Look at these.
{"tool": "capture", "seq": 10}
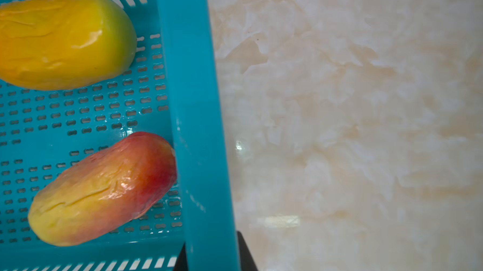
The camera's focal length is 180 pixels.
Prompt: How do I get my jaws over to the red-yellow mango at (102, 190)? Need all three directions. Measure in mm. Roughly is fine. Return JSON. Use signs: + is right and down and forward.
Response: {"right_mm": -70, "down_mm": -17, "forward_mm": 19}

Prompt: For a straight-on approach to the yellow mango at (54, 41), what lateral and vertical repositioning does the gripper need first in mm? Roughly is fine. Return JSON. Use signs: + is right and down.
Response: {"right_mm": -106, "down_mm": -90}

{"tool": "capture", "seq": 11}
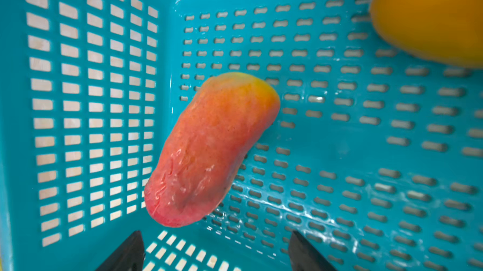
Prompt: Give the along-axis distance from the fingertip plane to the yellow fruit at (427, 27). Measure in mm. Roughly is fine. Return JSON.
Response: {"answer_mm": 25}

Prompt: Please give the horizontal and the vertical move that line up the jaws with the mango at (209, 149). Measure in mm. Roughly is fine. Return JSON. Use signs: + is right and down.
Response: {"right_mm": -6, "down_mm": -41}

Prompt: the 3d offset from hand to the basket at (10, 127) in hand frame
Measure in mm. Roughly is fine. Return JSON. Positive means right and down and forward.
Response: {"right_mm": -115, "down_mm": -50, "forward_mm": 27}

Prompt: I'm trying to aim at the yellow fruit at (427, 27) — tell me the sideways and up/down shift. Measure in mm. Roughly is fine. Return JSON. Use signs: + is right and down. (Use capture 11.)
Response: {"right_mm": 86, "down_mm": -94}

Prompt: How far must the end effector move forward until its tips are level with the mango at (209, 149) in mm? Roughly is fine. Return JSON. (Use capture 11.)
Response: {"answer_mm": 23}

